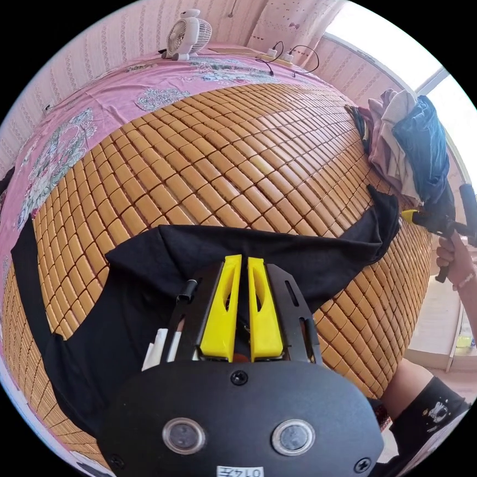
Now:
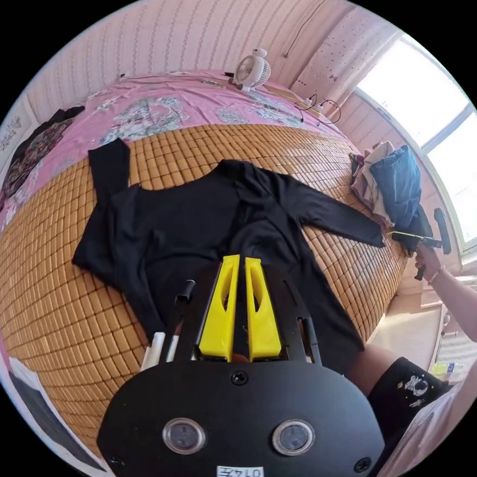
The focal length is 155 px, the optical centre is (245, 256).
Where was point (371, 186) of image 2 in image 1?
[397, 156]
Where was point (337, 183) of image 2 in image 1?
[352, 158]
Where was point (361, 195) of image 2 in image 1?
[385, 170]
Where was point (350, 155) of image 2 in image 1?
[347, 107]
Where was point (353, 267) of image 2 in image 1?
[390, 300]
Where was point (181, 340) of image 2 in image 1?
on the gripper
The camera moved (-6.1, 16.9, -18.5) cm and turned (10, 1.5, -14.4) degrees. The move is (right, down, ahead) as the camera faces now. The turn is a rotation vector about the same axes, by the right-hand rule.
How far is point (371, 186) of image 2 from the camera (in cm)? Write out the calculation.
Match in image 1: (397, 156)
Lens distortion: too large to triangulate
Estimated depth ≈ 46.6 cm
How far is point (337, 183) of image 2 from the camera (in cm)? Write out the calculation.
Match in image 1: (352, 158)
Lens distortion: too large to triangulate
Estimated depth ≈ 49.3 cm
